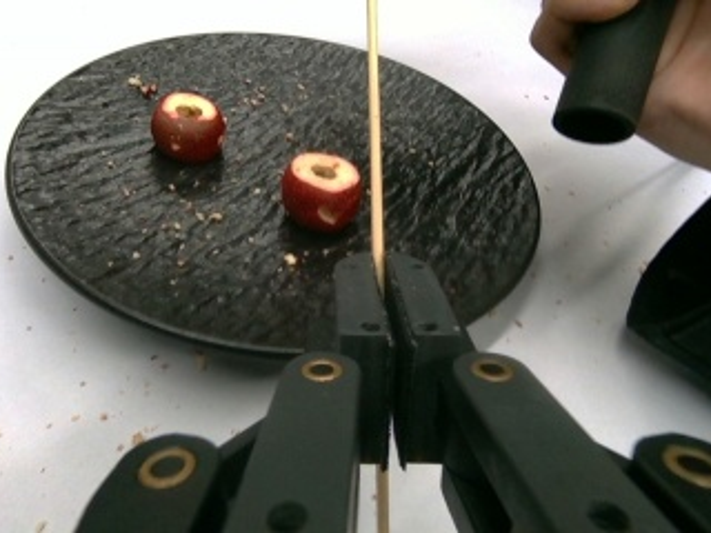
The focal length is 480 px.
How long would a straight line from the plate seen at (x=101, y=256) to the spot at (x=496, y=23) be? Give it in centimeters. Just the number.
39.3
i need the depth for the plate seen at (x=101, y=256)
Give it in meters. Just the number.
0.145
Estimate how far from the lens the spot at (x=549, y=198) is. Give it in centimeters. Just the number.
24.8
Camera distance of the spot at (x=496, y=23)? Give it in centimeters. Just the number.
41.6
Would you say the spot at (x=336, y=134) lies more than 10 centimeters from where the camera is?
yes
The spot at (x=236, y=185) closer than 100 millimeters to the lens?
no
